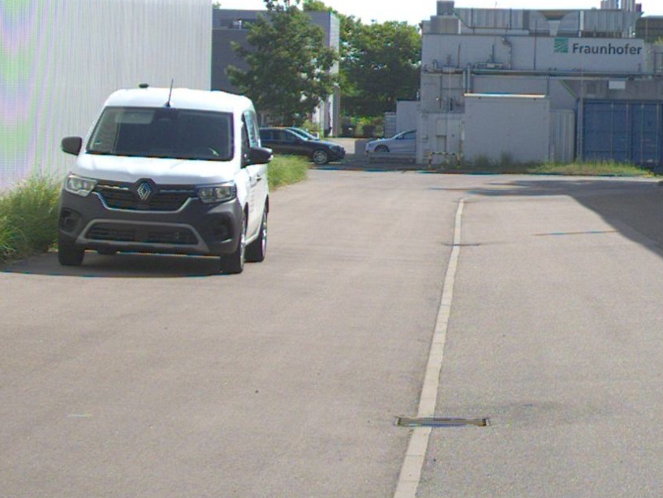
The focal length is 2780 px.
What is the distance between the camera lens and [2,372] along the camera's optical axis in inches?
657

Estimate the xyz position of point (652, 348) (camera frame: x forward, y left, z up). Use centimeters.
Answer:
(1949, -225, -69)

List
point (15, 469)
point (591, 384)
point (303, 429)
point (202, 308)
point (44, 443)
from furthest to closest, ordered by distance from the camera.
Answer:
1. point (202, 308)
2. point (591, 384)
3. point (303, 429)
4. point (44, 443)
5. point (15, 469)

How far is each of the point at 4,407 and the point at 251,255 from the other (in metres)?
12.6

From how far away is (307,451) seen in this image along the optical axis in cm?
1347

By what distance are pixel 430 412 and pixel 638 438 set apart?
6.45 feet

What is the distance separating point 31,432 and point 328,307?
31.5ft

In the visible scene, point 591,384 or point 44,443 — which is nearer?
point 44,443

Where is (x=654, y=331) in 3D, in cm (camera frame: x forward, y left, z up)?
(2078, -242, -61)

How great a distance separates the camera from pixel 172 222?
26.7 m

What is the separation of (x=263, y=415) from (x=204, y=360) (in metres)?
2.99

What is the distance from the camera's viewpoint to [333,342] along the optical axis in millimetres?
19863

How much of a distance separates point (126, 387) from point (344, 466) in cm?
346

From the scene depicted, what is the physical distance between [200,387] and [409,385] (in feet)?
4.69

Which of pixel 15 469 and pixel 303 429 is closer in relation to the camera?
pixel 15 469

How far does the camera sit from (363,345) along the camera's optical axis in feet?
65.0

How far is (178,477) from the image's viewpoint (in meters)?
12.2

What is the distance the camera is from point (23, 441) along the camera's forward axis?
1331cm

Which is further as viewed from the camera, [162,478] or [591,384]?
[591,384]

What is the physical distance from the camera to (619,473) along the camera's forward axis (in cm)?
1258

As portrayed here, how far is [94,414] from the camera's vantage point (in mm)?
14706

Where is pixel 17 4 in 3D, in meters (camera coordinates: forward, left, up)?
(40.62, 4.56, 3.54)

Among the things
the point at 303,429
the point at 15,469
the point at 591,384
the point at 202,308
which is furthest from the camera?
the point at 202,308
